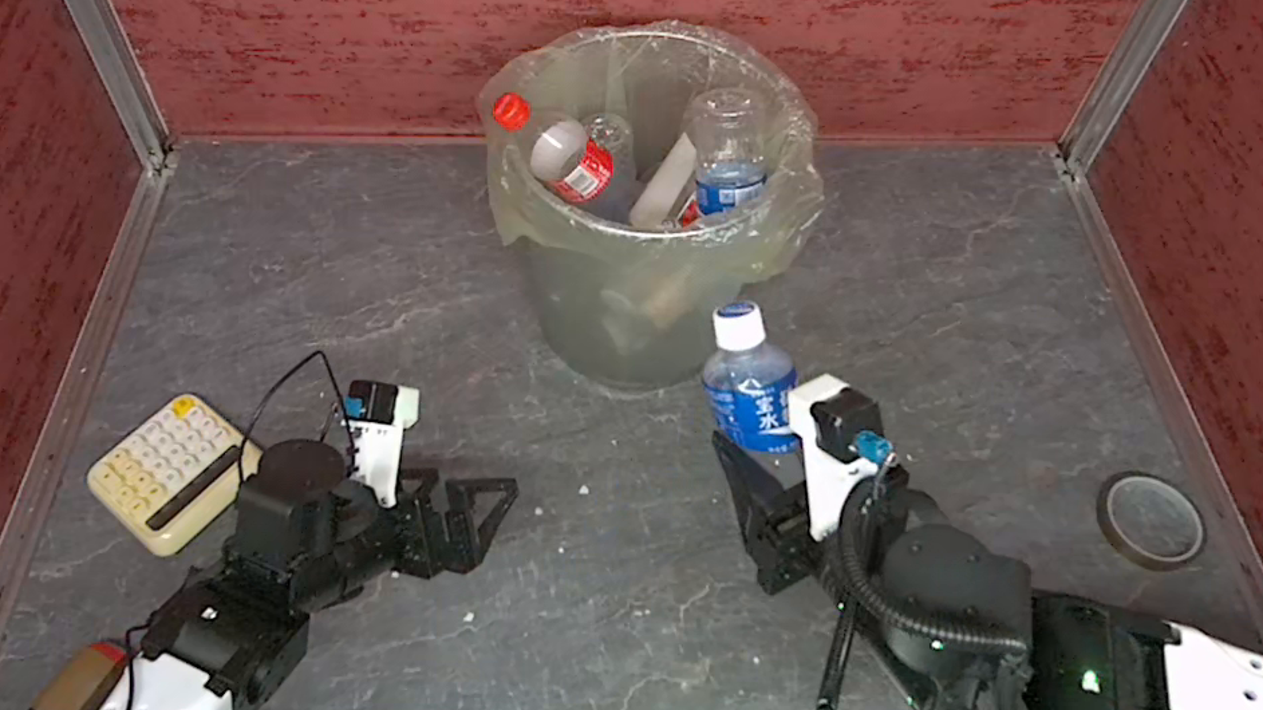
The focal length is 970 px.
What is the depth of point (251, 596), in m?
0.645
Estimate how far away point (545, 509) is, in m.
0.934
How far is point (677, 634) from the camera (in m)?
0.860
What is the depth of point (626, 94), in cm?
97.9
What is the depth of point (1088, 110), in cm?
120.4
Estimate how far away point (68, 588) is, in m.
0.889
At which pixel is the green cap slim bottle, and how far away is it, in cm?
(667, 178), 95.0 cm
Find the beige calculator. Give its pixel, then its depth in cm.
(170, 480), 92.4 cm
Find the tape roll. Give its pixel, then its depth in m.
(1147, 515), 0.931 m
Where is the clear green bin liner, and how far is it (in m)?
(663, 139), 0.967 m
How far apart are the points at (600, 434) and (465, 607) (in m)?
0.214
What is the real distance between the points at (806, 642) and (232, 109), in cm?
91.8
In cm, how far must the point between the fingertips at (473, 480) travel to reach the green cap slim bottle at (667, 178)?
34.2
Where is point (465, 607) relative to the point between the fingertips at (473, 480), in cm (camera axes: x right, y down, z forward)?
-1.3, 12.7, 5.1
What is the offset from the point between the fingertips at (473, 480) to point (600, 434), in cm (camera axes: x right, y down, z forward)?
11.2, -0.5, 16.3
